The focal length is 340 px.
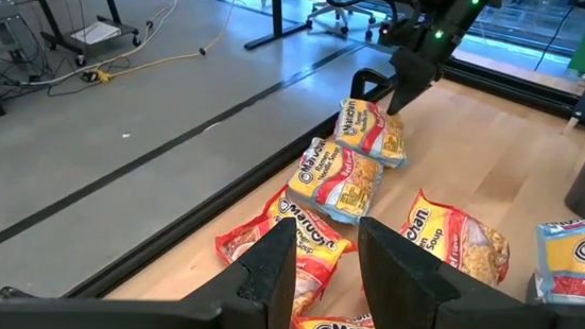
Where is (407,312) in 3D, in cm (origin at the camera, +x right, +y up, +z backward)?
(2.3, -3.0, -6.9)

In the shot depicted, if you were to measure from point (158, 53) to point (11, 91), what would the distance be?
1.062m

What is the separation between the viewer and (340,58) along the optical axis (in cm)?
280.8

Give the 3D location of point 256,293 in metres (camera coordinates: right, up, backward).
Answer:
(-0.006, -0.023, -0.060)

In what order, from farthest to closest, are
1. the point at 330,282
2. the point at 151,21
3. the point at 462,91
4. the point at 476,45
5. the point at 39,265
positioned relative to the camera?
the point at 151,21, the point at 476,45, the point at 39,265, the point at 462,91, the point at 330,282

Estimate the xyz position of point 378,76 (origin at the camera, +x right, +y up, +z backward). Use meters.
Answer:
(0.173, 0.176, -0.694)

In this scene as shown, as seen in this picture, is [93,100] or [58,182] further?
[93,100]

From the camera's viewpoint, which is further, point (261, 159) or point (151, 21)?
point (151, 21)

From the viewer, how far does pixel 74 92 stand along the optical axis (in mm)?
2410

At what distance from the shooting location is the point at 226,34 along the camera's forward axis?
3.186 meters

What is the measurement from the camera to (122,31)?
2816 millimetres

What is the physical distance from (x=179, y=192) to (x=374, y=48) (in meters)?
2.109

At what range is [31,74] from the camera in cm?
256.9

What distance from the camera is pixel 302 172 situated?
458mm

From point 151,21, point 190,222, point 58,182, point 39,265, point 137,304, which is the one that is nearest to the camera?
point 137,304

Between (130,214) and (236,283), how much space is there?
5.555ft

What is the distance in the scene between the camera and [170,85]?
97.40 inches

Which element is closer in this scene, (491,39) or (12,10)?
(12,10)

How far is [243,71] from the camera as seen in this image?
2635mm

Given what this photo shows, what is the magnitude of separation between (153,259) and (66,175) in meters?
1.703

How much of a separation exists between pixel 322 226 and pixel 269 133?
1.674m

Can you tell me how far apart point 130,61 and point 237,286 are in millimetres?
3113

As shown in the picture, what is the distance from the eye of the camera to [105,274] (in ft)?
1.243
